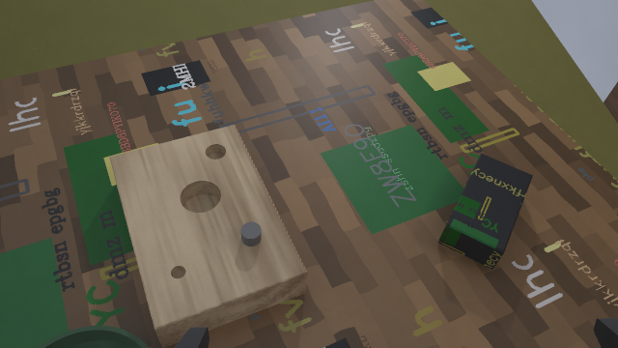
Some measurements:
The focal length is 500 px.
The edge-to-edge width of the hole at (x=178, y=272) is 6 mm.
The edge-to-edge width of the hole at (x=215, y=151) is 11 mm.
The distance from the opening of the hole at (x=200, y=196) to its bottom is 11 mm.
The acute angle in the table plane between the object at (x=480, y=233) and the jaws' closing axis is 60 degrees.
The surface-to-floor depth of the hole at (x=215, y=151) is 7 mm.
